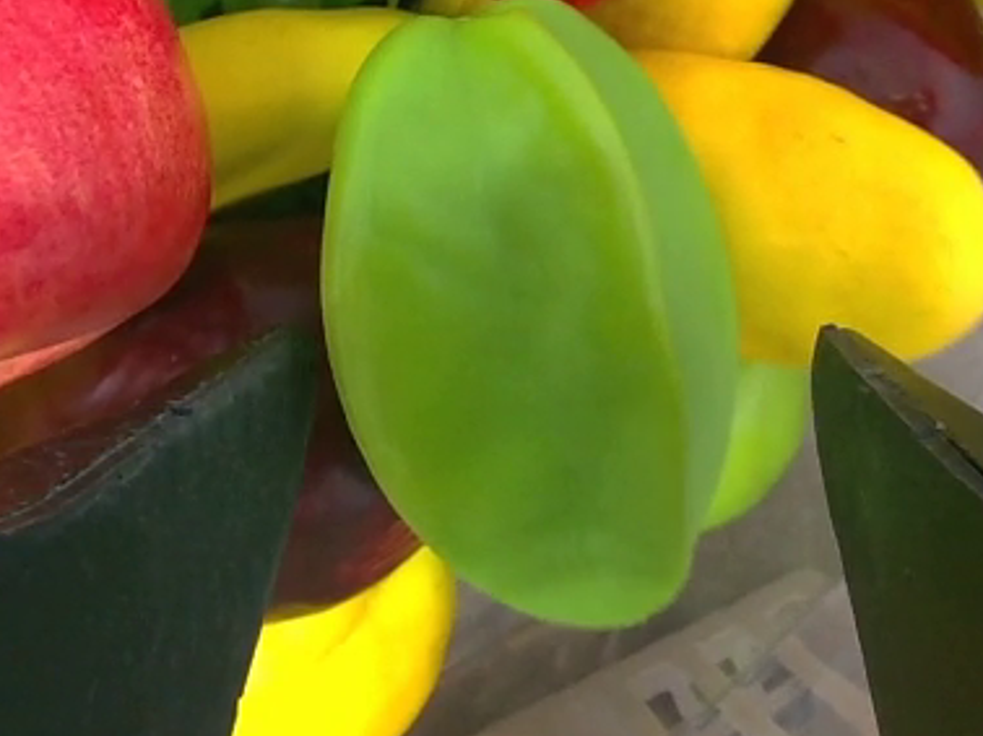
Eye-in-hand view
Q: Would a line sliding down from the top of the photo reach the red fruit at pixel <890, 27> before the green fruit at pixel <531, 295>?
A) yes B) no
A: A) yes
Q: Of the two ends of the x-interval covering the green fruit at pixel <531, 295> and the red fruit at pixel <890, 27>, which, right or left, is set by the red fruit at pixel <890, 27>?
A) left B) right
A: B) right
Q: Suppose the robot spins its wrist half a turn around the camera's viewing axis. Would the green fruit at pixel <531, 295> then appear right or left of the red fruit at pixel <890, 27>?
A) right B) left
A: A) right
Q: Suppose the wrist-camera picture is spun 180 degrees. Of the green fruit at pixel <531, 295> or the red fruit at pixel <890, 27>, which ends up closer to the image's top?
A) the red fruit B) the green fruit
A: B) the green fruit
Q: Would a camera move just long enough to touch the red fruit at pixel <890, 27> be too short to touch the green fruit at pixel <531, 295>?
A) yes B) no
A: B) no
